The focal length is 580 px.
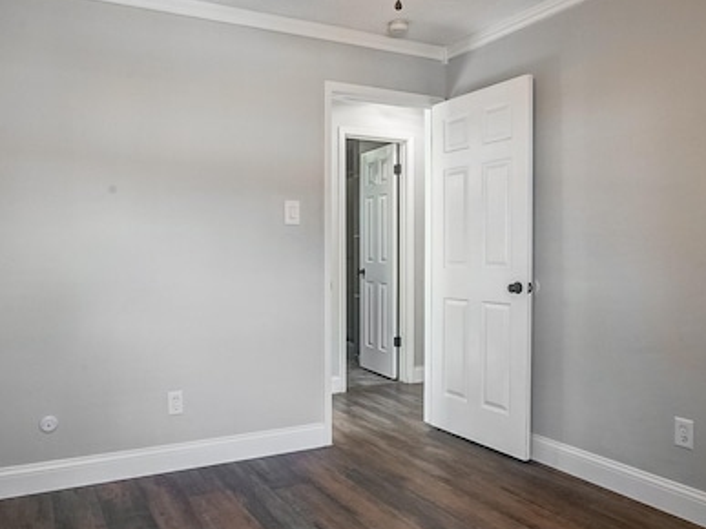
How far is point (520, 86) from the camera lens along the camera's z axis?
10.9ft

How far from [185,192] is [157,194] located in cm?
15

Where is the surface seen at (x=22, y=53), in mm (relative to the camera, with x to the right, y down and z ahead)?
(-1617, -1029, 2686)

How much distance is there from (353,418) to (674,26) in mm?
2972

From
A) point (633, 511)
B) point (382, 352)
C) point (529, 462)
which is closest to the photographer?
point (633, 511)

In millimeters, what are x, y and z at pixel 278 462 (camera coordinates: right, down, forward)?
(-436, 1132, 3267)

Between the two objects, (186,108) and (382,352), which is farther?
(382,352)

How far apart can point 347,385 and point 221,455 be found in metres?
2.00

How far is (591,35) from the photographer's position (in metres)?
3.10

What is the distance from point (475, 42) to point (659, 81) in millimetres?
1299

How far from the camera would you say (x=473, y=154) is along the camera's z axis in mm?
3581

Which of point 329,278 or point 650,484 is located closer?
point 650,484

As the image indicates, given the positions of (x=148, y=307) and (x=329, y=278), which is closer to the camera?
(x=148, y=307)

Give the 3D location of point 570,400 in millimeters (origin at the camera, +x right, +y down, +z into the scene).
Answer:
(1160, 735, 3222)

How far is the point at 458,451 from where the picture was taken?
3.52 metres

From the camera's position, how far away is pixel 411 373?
17.1 ft

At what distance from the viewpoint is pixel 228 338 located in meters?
3.24

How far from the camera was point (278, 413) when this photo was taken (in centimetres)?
341

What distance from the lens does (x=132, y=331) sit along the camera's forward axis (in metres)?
2.95

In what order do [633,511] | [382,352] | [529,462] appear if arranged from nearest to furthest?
[633,511] → [529,462] → [382,352]

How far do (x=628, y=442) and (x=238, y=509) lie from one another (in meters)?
1.92

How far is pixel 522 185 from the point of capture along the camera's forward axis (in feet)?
10.9

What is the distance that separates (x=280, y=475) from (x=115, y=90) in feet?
7.27
